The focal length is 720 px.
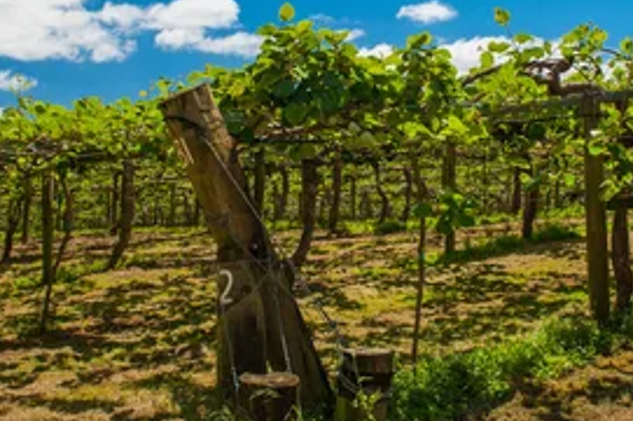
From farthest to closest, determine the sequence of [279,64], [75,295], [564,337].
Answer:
[75,295] > [564,337] > [279,64]

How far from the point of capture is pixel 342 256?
56.8ft

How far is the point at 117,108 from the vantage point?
8.76 meters

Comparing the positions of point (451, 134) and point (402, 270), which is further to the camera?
point (402, 270)

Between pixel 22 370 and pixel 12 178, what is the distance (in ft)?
19.4

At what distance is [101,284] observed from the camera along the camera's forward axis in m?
15.2

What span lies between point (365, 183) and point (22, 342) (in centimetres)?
3369

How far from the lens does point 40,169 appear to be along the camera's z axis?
412 inches

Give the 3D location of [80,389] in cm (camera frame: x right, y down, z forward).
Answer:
(-236, 176, 778)

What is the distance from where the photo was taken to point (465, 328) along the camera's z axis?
9.22m

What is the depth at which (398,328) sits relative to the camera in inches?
374

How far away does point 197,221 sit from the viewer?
131 ft

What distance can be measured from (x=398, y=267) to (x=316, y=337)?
5821mm

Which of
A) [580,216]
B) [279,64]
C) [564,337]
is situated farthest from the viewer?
[580,216]

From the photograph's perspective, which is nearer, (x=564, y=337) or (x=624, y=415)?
(x=624, y=415)

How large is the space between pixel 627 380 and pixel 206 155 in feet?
13.9

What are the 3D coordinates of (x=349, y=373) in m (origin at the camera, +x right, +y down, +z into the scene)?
(0.26, 1.19, 5.61)

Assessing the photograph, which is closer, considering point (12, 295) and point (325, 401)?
point (325, 401)

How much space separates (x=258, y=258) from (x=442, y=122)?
1.84 metres

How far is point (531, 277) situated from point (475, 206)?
7.38m

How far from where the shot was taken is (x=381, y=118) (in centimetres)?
577

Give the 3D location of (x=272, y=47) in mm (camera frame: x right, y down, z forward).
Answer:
(-330, -1234, 5347)

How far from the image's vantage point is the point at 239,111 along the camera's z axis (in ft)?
19.4
